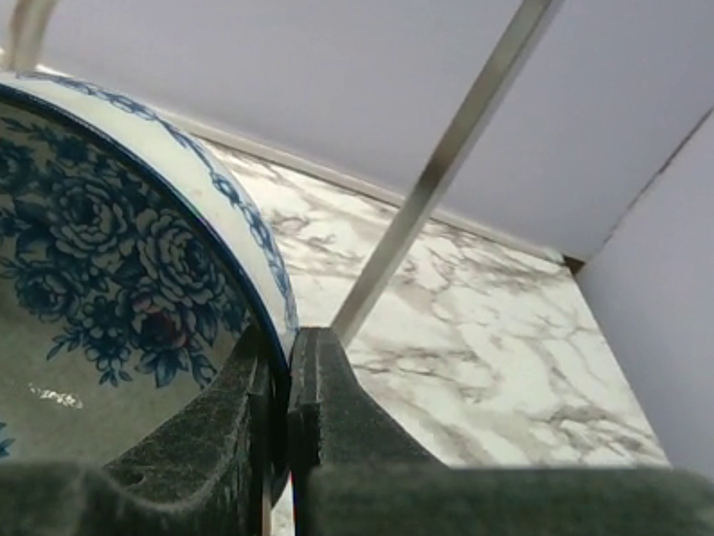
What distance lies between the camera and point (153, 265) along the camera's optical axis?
16.9cm

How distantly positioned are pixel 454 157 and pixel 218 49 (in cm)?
40.0

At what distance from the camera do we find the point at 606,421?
1.932ft

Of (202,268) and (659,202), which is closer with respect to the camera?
(202,268)

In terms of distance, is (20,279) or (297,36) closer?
(20,279)

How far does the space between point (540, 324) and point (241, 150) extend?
1.053 feet

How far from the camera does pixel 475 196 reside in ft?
2.482

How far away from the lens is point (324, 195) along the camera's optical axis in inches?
25.73

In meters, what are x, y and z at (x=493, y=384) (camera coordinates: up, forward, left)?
(-0.089, 0.556, -0.105)

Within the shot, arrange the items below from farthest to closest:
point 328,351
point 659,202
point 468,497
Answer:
1. point 659,202
2. point 328,351
3. point 468,497

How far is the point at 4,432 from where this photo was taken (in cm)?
17.3

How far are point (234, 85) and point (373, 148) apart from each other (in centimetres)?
15.0

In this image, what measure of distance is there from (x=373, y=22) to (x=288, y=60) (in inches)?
3.27

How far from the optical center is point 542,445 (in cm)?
52.7

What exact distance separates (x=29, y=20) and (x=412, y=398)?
0.340 meters

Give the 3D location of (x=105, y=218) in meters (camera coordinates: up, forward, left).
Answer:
(0.012, 0.164, 0.059)

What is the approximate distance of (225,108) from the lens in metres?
0.661

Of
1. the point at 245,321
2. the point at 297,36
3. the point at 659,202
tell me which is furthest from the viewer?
the point at 659,202

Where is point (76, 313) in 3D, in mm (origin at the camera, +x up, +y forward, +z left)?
(-12, 177, 72)

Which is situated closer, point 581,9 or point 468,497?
point 468,497

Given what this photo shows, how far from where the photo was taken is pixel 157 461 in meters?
0.078

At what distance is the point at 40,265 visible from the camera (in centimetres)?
17.1

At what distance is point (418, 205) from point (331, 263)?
27.3 centimetres
